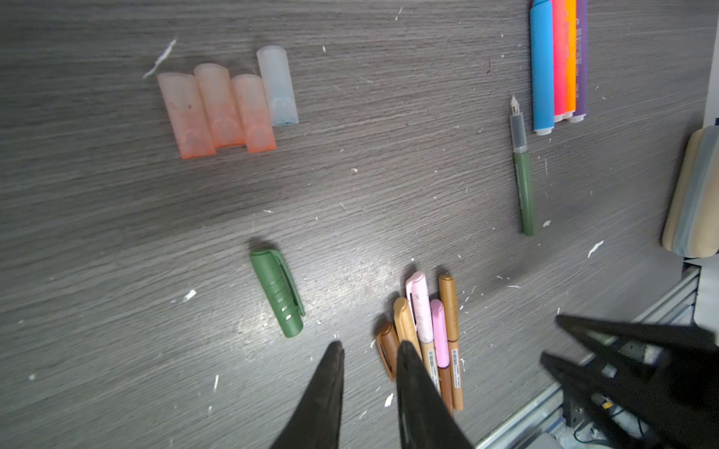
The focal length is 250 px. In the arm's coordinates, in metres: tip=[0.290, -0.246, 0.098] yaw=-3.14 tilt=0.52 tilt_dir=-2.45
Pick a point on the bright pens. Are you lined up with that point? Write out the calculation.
Bright pens: at (556, 62)
Where the gripper would land: (314, 275)
Error right in the picture ≈ 0.211 m
Error up in the picture ≈ 0.156 m
Picture right, in the arm's axes = (cos(yaw), sin(yaw)) = (cos(-3.14), sin(-3.14)) = (-1.000, -0.002)
Picture up, in the arm's axes = (-sin(yaw), cos(yaw)) = (0.002, -1.000)
Move = error right × picture right + error up × picture up = 0.211 × (-1.000, -0.002) + 0.156 × (0.002, -1.000) = (-0.211, -0.156) m
New position = tip + move = (0.290, -0.246) + (-0.211, -0.156) = (0.079, -0.402) m
Distance to move = √((-0.211)² + (-0.156)²) = 0.262 m
Lined up (within 0.02 m)? 0.262 ≥ 0.02, so no
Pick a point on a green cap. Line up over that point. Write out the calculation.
Green cap: at (277, 292)
Where the gripper would land: (314, 275)
Error right in the picture ≈ -0.025 m
Error up in the picture ≈ -0.002 m
Picture right, in the arm's axes = (cos(yaw), sin(yaw)) = (cos(-3.14), sin(-3.14)) = (-1.000, -0.002)
Picture up, in the arm's axes = (-sin(yaw), cos(yaw)) = (0.002, -1.000)
Move = error right × picture right + error up × picture up = -0.025 × (-1.000, -0.002) + (-0.002) × (0.002, -1.000) = (0.025, 0.002) m
New position = tip + move = (0.290, -0.246) + (0.025, 0.002) = (0.315, -0.244) m
Distance to move = √(0.025² + 0.002²) = 0.025 m
Already lined up (within 0.02 m)? 0.025 ≥ 0.02, so no
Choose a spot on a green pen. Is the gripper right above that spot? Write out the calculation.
Green pen: at (523, 186)
Where the gripper would land: (314, 275)
Error right in the picture ≈ 0.197 m
Error up in the picture ≈ 0.055 m
Picture right, in the arm's axes = (cos(yaw), sin(yaw)) = (cos(-3.14), sin(-3.14)) = (-1.000, -0.002)
Picture up, in the arm's axes = (-sin(yaw), cos(yaw)) = (0.002, -1.000)
Move = error right × picture right + error up × picture up = 0.197 × (-1.000, -0.002) + 0.055 × (0.002, -1.000) = (-0.197, -0.055) m
New position = tip + move = (0.290, -0.246) + (-0.197, -0.055) = (0.093, -0.301) m
Distance to move = √((-0.197)² + (-0.055)²) = 0.205 m
Lined up (within 0.02 m)? 0.205 ≥ 0.02, so no
